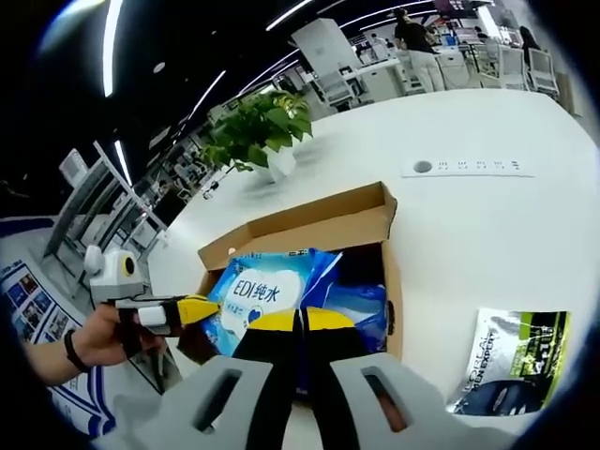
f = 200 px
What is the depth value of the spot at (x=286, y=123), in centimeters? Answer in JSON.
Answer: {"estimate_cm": 49.8}
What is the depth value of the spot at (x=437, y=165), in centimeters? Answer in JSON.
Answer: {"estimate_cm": 31.1}
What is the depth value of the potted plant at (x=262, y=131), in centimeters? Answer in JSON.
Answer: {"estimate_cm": 51.0}
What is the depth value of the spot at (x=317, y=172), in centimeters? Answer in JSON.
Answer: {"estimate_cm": 54.5}
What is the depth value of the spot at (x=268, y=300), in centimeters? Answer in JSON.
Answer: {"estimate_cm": 15.3}
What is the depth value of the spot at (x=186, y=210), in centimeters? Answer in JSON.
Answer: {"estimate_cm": 132.7}
